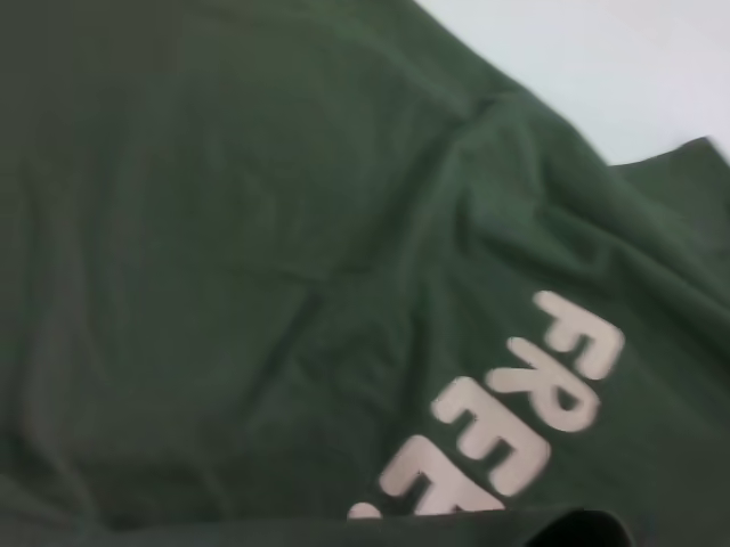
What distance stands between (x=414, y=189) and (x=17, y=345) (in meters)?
0.22

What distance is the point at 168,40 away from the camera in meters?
0.43

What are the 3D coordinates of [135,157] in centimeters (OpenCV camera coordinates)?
(-12.2, -6.6, 38.4)

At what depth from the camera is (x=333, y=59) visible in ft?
1.47

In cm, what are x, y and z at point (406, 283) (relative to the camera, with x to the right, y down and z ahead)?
(2.5, 0.3, 35.9)

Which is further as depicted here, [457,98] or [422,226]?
[457,98]

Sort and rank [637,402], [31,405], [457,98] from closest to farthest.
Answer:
[31,405]
[637,402]
[457,98]

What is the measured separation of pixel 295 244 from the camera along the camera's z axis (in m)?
0.37

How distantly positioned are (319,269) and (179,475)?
12.4 centimetres

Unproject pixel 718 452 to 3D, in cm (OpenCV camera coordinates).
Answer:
(17.5, 8.6, 34.2)

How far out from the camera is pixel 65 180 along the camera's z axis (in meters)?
0.37

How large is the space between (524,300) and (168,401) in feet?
0.62

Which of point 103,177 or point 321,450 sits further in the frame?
point 103,177

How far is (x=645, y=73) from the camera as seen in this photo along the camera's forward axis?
49.3 cm

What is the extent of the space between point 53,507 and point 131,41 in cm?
28.0

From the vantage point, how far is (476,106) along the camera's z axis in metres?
0.42

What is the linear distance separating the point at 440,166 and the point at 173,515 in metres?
0.23

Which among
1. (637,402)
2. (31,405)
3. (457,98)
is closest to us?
(31,405)

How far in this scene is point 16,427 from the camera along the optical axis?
29.9 centimetres

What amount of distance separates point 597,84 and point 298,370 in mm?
300

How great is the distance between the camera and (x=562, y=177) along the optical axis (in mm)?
383

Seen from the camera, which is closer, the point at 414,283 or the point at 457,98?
the point at 414,283

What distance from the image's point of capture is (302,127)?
41.5 cm
